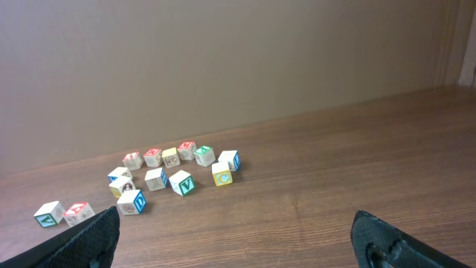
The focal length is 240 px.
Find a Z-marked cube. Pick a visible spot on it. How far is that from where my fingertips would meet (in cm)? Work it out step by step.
Where the fingertips would meet: at (235, 221), depth ~ 9.5 cm
Z-marked cube: at (48, 215), depth ~ 41.9 cm
Forward = object depth - fingertip depth = 41.9 - 9.5 = 32.4 cm
Right of the fingertips ~ -32.8 cm
Down from the fingertips ~ 10.9 cm
Straight-line distance = sqrt(forward**2 + right**2 + down**2) = sqrt(32.4**2 + (-32.8)**2 + 10.9**2) = 47.4 cm
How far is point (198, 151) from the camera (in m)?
0.502
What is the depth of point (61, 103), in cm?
60.1
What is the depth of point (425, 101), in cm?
54.1
